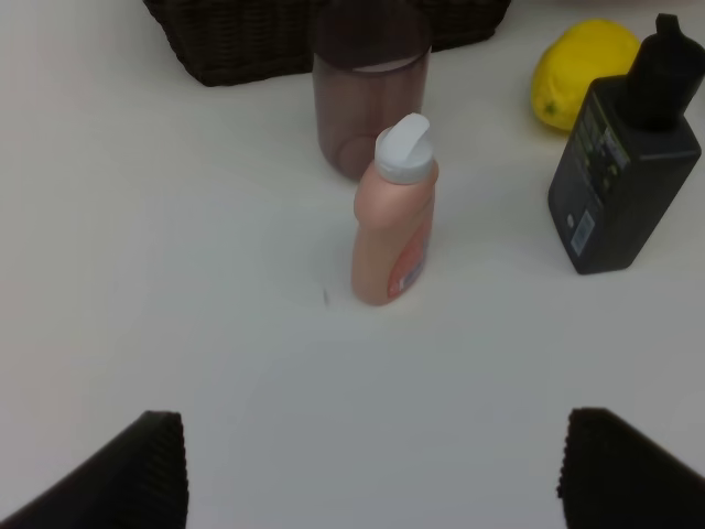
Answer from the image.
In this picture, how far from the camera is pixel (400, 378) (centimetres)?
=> 33.0 centimetres
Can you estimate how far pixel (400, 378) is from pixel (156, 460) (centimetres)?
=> 23.9 centimetres
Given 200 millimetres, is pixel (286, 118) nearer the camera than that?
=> nope
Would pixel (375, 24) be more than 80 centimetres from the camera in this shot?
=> nope
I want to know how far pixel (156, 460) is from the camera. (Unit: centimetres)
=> 9.9 centimetres
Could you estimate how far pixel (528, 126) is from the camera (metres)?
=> 0.427 metres
